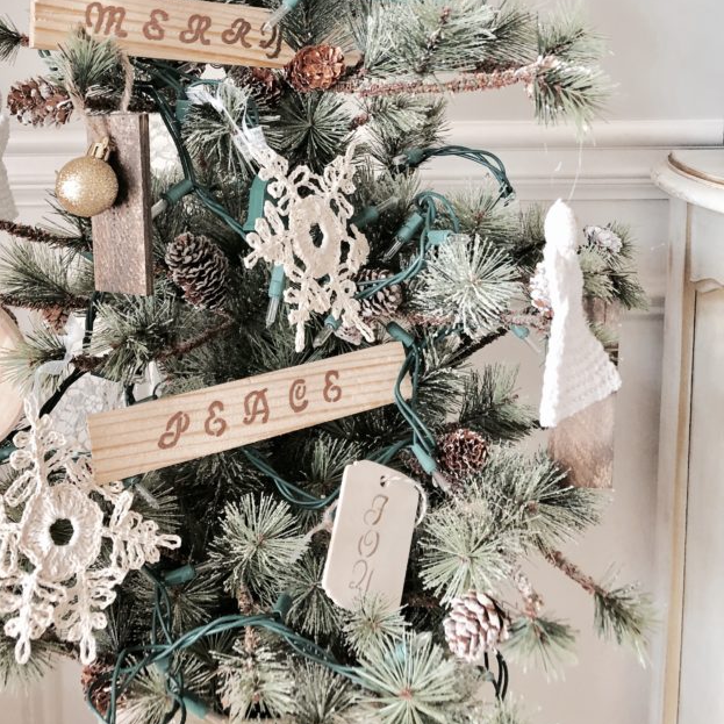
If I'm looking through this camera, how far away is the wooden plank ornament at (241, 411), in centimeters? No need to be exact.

69 cm

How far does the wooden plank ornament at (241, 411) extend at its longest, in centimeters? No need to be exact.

17 cm

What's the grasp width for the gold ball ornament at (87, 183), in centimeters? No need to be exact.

4 cm

